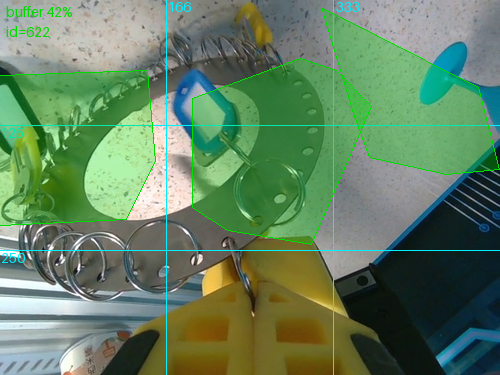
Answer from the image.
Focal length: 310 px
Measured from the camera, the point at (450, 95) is 40.5 centimeters away.
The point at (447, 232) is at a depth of 67.4 centimeters.
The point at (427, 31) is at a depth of 30.4 centimeters.
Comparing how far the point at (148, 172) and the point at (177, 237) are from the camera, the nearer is the point at (177, 237).
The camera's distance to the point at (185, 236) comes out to 10.0 centimeters.
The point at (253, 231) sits 9.6 centimeters from the camera.
